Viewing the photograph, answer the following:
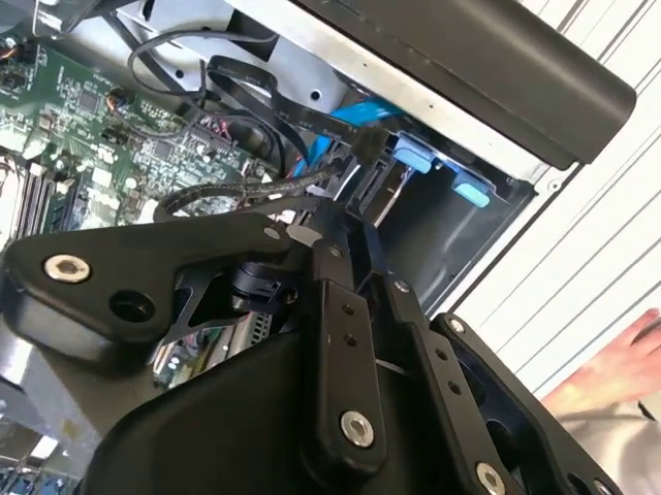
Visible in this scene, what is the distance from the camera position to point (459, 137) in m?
0.154

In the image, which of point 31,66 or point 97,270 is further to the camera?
point 31,66

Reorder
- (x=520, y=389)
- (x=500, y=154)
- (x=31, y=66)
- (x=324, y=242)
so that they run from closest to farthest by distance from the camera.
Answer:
(x=520, y=389) → (x=324, y=242) → (x=500, y=154) → (x=31, y=66)

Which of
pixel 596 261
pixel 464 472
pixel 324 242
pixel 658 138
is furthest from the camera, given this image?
pixel 596 261

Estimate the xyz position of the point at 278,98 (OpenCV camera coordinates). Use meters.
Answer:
(-0.018, -0.052, 0.144)

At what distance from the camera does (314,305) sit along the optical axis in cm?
9.3

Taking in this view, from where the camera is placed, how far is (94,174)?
32.1 centimetres

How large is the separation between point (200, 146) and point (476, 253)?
0.218 metres

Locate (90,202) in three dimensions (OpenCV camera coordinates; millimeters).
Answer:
(-196, -35, 333)

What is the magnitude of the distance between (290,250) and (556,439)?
3.10 inches

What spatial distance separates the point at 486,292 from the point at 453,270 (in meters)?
0.208

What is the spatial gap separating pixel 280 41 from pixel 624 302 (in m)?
0.398

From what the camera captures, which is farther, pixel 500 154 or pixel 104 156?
pixel 104 156

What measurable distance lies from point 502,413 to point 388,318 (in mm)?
36

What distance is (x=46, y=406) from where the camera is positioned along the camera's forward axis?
64 mm

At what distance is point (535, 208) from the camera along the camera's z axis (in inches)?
6.71

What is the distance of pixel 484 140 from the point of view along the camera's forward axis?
0.507 ft

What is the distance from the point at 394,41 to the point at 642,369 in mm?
590

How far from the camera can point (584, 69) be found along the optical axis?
147 millimetres

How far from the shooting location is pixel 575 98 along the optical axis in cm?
14.8

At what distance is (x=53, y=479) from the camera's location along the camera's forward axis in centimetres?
33.9

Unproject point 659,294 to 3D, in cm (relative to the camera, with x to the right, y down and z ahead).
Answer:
(31.8, 4.7, 39.0)
